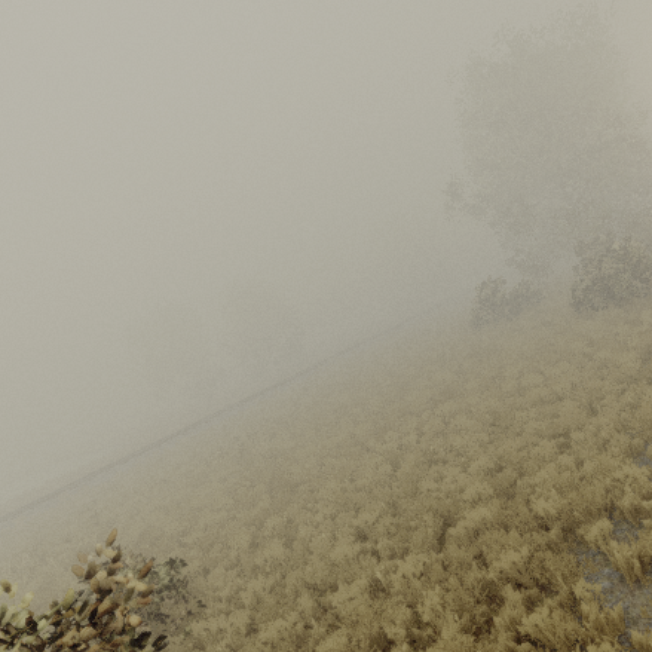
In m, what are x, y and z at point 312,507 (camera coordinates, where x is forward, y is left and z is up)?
(12.97, 0.31, -4.92)

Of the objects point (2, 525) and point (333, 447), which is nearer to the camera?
point (333, 447)

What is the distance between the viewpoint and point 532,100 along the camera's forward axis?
3181cm

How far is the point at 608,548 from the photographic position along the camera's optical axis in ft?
21.2

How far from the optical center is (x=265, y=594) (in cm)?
913

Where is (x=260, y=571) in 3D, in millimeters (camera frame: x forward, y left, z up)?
(10259, 1339, -5205)

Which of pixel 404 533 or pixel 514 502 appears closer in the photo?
pixel 514 502

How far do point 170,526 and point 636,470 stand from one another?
13.3 meters

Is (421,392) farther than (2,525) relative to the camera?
No

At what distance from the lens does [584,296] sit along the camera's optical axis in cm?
2132

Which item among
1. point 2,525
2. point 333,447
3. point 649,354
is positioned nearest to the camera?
point 649,354

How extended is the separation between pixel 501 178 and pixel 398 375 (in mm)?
18185

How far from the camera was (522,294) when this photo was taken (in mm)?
30686

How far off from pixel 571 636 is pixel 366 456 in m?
9.62

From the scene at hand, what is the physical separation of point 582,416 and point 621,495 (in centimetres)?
329

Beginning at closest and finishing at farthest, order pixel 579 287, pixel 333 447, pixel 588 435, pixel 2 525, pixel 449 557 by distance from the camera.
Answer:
1. pixel 449 557
2. pixel 588 435
3. pixel 333 447
4. pixel 579 287
5. pixel 2 525

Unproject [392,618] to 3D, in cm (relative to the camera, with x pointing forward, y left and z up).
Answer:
(706, -102, -438)

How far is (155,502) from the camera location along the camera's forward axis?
65.0 feet

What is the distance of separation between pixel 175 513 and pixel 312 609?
10.3 m

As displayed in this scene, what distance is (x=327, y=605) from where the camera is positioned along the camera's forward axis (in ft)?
27.1
